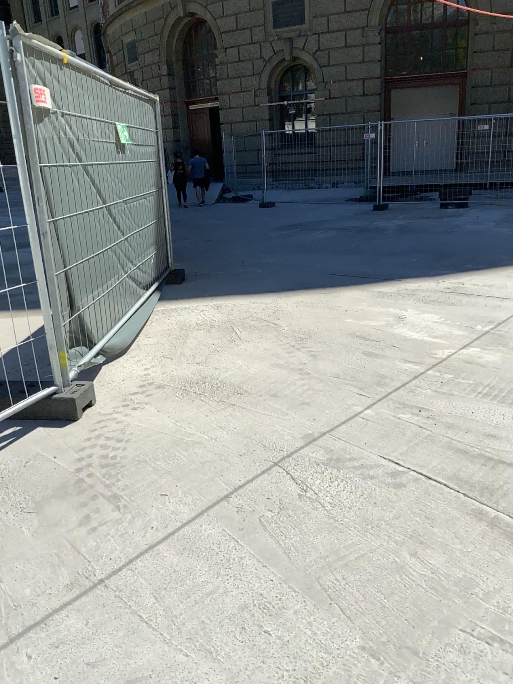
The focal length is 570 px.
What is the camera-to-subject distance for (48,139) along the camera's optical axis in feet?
10.4

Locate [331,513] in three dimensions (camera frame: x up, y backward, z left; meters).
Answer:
(-0.69, -2.27, -0.29)

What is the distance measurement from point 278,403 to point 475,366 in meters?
1.41

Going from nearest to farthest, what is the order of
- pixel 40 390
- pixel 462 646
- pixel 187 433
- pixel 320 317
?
pixel 462 646, pixel 187 433, pixel 40 390, pixel 320 317

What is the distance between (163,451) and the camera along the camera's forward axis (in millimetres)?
2783

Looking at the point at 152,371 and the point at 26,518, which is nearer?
the point at 26,518

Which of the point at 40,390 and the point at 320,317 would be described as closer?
the point at 40,390

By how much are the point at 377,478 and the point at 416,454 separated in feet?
0.98

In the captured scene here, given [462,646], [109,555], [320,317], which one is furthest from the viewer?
[320,317]

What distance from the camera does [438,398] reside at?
10.8 feet

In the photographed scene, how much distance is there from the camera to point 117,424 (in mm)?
3072

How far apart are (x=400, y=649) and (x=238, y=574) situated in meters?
0.59

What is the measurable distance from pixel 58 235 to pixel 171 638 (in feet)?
7.72

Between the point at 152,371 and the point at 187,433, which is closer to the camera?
the point at 187,433

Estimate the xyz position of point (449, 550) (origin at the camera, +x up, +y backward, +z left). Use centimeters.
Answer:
(-75, -204, -69)

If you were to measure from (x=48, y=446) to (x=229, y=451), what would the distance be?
3.07 ft

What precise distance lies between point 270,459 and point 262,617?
3.12 ft

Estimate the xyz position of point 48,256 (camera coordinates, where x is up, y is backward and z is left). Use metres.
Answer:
(0.48, -3.24, 1.19)

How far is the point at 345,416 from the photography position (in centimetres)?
310

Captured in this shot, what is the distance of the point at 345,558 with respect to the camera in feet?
6.63

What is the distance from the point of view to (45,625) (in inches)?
71.0

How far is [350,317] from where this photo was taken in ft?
15.9

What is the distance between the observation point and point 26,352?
4094mm
